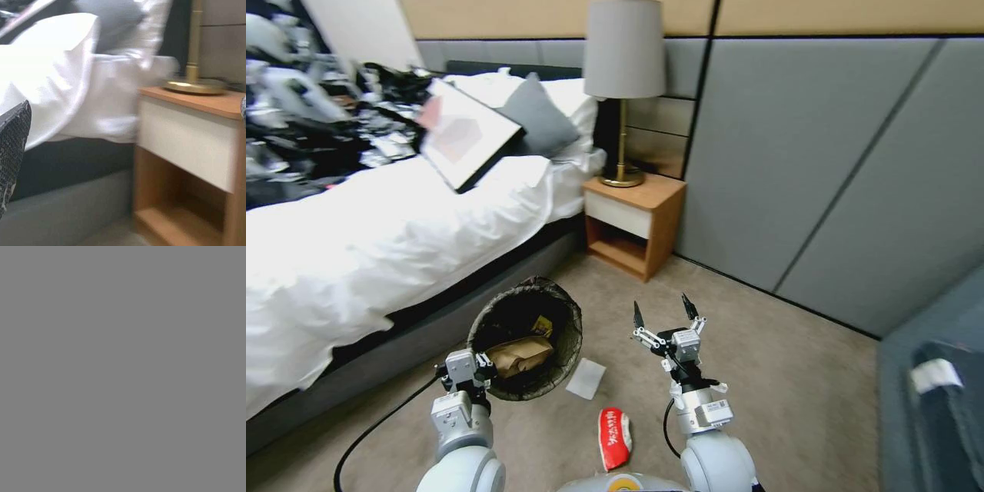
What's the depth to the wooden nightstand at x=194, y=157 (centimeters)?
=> 69.4
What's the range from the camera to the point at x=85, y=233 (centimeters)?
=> 97.9
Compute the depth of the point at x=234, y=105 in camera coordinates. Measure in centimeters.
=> 68.4
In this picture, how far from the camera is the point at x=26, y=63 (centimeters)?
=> 65.5
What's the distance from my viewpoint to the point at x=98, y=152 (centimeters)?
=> 94.5
